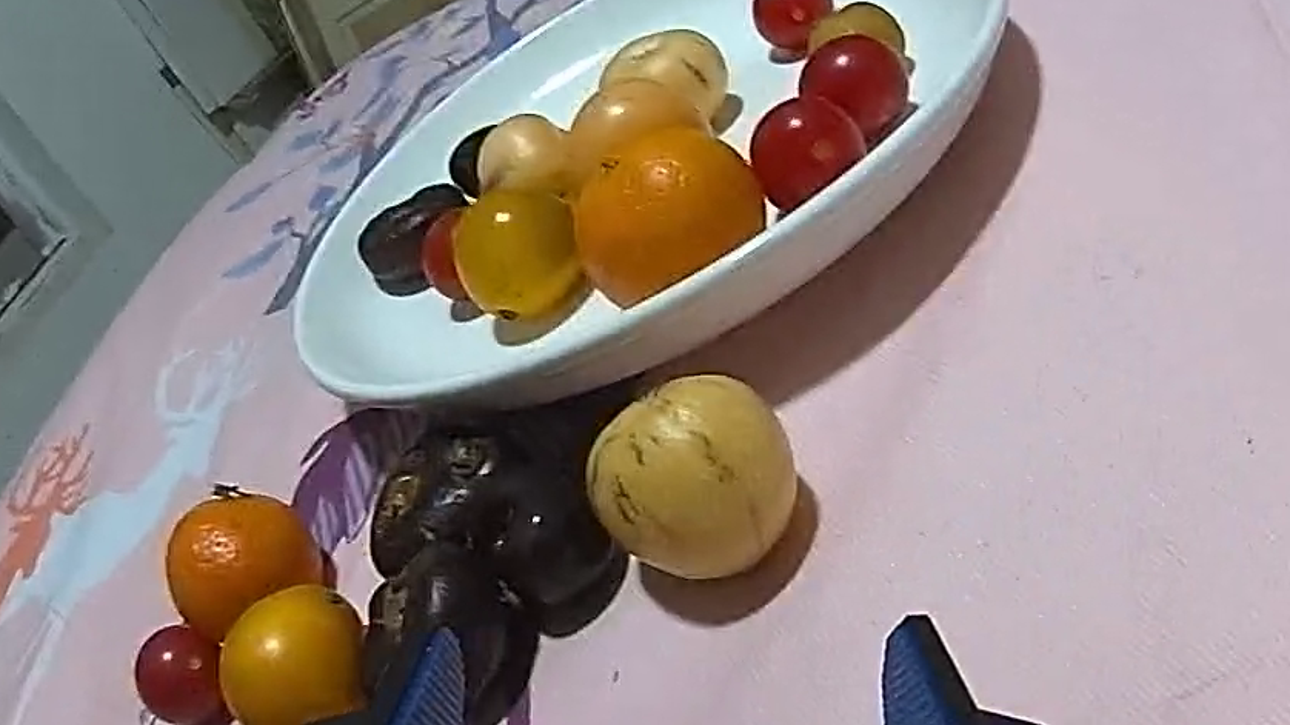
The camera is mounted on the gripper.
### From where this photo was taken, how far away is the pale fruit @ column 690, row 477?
6.4 inches

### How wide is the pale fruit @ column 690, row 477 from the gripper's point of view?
1.4 inches

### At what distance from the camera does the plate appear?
11.7 inches

